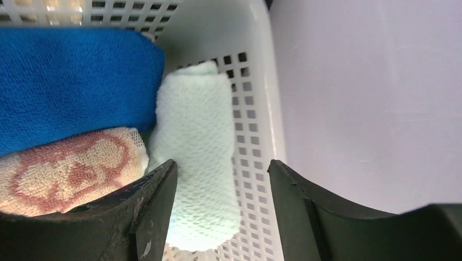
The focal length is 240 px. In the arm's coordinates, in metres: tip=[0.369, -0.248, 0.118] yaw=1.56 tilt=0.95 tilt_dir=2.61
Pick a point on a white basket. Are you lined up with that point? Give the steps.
White basket: at (204, 30)
Where the gripper would land, going straight down: (216, 161)
Error right in the image ≈ 0.003 m
Error up in the image ≈ 0.092 m
Image right, in the arm's axes = (cos(yaw), sin(yaw)) = (cos(1.56), sin(1.56)) = (0.011, 1.000)
Image up, in the arm's axes = (-sin(yaw), cos(yaw)) = (-1.000, 0.011)
Move = error right × image right + error up × image up = 0.003 × (0.011, 1.000) + 0.092 × (-1.000, 0.011) = (-0.092, 0.004) m
Goal = tip + move = (0.369, -0.248) + (-0.092, 0.004) = (0.277, -0.244) m
Distance to move = √((-0.092)² + 0.004²) = 0.092 m
Lined up (within 0.02 m)? 0.092 ≥ 0.02, so no
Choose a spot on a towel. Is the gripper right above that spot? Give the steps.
Towel: at (80, 73)
Where the gripper would land, going straight down: (216, 161)
Error right in the image ≈ -0.075 m
Error up in the image ≈ 0.053 m
Image right, in the arm's axes = (cos(yaw), sin(yaw)) = (cos(1.56), sin(1.56)) = (0.011, 1.000)
Image up, in the arm's axes = (-sin(yaw), cos(yaw)) = (-1.000, 0.011)
Move = error right × image right + error up × image up = -0.075 × (0.011, 1.000) + 0.053 × (-1.000, 0.011) = (-0.054, -0.074) m
Goal = tip + move = (0.369, -0.248) + (-0.054, -0.074) = (0.315, -0.322) m
Distance to move = √((-0.054)² + (-0.074)²) = 0.092 m
Lined up (within 0.02 m)? 0.092 ≥ 0.02, so no
